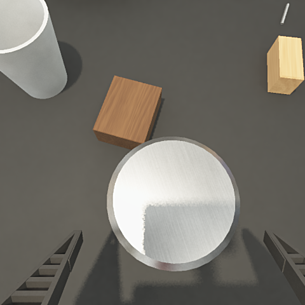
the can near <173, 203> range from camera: 5 inches
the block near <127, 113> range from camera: 9 inches
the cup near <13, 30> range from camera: 10 inches
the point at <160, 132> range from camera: 11 inches
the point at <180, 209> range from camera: 5 inches
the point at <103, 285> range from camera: 9 inches
